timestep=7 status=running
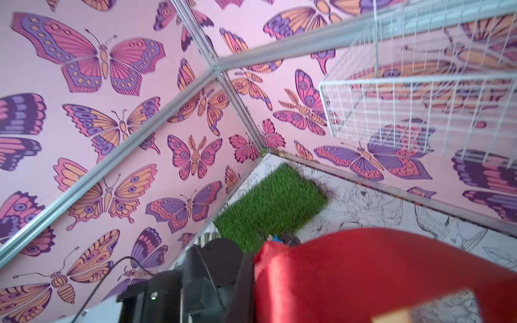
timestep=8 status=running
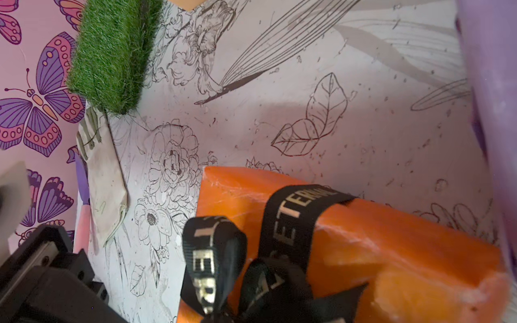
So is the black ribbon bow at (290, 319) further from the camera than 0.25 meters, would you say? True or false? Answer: False
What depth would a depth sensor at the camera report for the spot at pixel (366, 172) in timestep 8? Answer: About 0.188 meters
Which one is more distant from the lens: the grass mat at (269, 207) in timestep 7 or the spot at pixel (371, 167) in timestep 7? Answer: The grass mat at (269, 207) in timestep 7
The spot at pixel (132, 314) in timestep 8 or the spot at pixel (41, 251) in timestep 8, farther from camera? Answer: The spot at pixel (132, 314) in timestep 8
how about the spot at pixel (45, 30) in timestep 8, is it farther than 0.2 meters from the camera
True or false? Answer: True
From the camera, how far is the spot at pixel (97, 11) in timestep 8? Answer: About 0.420 meters
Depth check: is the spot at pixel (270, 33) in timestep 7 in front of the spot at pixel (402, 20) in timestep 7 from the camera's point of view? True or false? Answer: False
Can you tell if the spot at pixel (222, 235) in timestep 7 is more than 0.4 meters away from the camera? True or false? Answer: True
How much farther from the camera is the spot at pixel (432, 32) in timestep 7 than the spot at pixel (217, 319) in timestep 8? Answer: 0.173 meters
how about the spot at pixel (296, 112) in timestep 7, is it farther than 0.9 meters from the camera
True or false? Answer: False
